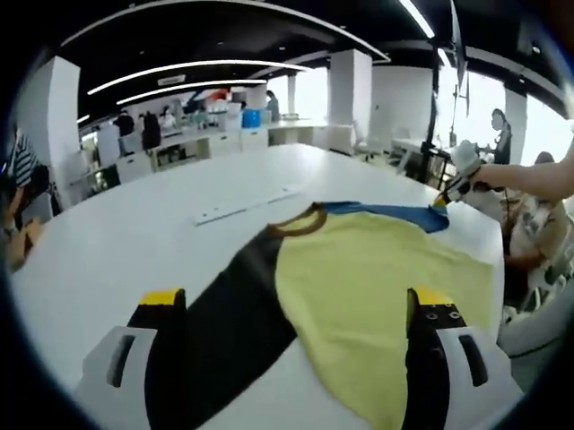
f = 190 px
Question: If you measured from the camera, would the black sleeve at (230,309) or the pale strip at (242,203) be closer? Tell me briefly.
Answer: I'd say the black sleeve.

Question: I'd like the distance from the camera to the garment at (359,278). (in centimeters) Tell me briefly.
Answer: 25.9 cm from the camera.

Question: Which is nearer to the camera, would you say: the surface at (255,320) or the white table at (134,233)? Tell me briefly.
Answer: That would be the surface at (255,320).

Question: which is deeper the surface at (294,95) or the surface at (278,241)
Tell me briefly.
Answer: The surface at (294,95), I'd say.

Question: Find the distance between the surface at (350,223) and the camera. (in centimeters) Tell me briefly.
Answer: Maybe 37.9 cm.

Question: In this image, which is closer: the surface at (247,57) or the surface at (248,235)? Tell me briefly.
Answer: The surface at (248,235) is the nearer one.

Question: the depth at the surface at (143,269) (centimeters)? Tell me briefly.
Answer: 25.1 cm, roughly.

